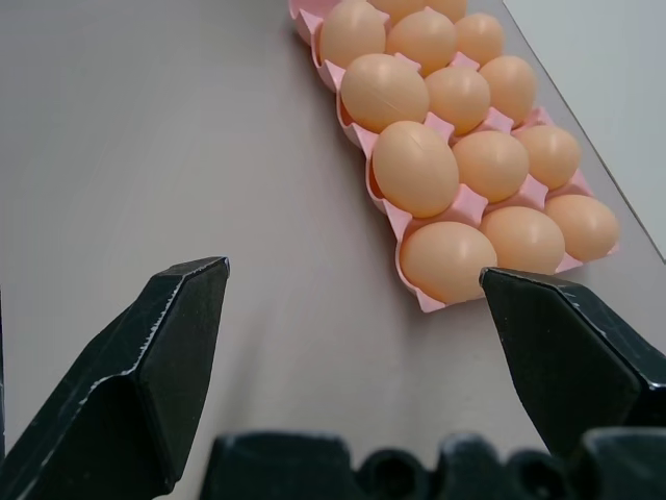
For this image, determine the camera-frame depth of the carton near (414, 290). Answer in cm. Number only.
19.1
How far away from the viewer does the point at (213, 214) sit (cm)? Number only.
20.8
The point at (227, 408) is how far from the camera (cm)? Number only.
16.9
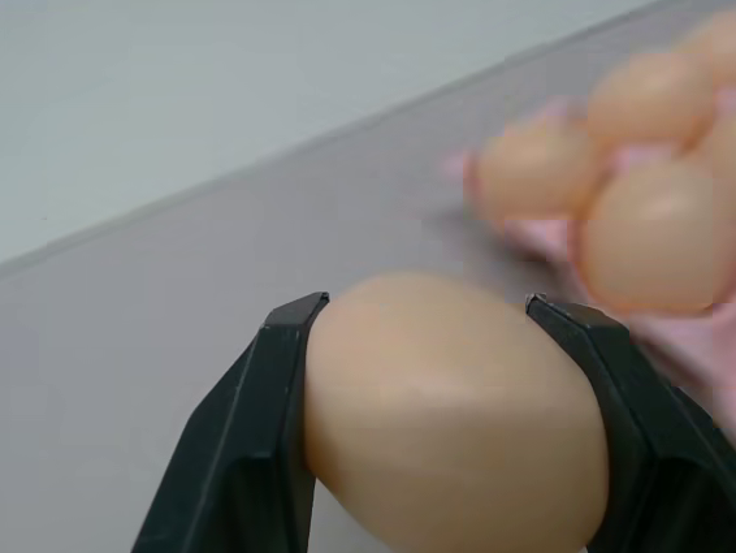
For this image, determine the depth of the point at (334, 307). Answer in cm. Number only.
8.1
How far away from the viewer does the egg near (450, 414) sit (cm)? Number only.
6.4
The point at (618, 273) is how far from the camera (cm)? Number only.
12.8
